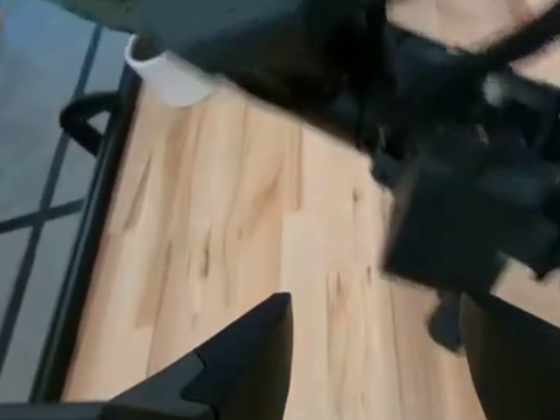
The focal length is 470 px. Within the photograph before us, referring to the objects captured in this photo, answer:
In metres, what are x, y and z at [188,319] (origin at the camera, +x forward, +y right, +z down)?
(0.441, -0.084, 0.102)

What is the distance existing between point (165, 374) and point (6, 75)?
3572mm

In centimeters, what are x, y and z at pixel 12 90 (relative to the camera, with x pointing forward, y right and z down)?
(295.3, -156.3, -70.1)

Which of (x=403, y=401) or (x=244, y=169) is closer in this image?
(x=403, y=401)

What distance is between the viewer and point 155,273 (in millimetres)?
490

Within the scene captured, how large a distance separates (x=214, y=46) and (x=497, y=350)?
0.11m

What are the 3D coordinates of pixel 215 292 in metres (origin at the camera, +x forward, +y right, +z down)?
(0.443, -0.059, 0.077)

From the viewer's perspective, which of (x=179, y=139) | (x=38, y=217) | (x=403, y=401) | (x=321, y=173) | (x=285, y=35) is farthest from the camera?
(x=38, y=217)

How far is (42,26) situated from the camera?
129.32 inches

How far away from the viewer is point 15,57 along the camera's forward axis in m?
3.20

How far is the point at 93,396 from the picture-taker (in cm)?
44.6

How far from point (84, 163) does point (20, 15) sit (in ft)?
6.94

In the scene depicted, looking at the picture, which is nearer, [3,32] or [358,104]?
[358,104]

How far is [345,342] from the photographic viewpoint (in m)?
0.36

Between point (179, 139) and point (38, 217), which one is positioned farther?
point (38, 217)

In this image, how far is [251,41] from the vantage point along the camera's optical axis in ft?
0.44

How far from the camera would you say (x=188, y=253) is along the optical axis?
1.586 feet

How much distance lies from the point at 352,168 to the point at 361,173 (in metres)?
0.01

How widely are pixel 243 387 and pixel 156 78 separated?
546 mm

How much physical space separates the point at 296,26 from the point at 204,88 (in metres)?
0.48

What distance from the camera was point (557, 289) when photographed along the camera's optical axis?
0.31 metres

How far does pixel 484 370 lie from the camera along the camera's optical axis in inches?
3.40

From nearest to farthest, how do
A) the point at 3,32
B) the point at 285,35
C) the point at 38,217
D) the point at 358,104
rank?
the point at 285,35
the point at 358,104
the point at 38,217
the point at 3,32
